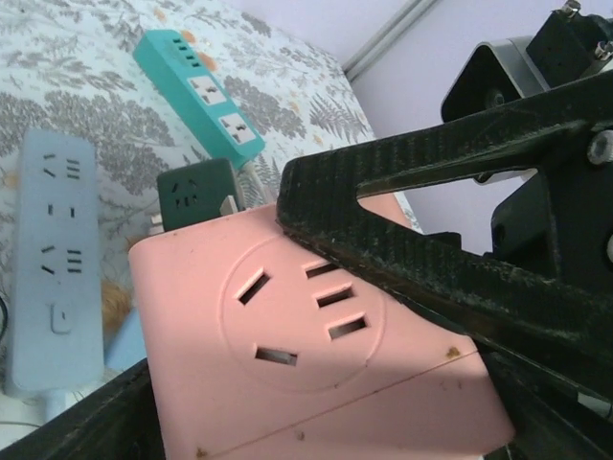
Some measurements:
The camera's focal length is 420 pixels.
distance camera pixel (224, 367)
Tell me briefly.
Seen from the camera, pixel (224, 367) lies at a depth of 0.076m.
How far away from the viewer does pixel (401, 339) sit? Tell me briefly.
The camera is separated from pixel (401, 339) by 0.079m.
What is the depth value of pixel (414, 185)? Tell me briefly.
The estimated depth of pixel (414, 185) from the camera is 0.089m.
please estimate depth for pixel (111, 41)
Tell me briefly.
The camera is separated from pixel (111, 41) by 0.412m.
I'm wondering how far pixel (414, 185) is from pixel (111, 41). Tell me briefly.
Going straight from pixel (111, 41) to pixel (414, 185) covers 0.428m.
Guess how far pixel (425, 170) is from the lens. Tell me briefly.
The z-distance from the camera to pixel (425, 170) is 0.084m.
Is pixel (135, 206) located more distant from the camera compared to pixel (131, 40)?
no
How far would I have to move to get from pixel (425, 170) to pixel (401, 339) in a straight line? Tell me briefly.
Between pixel (425, 170) and pixel (401, 339), the distance is 0.034m.
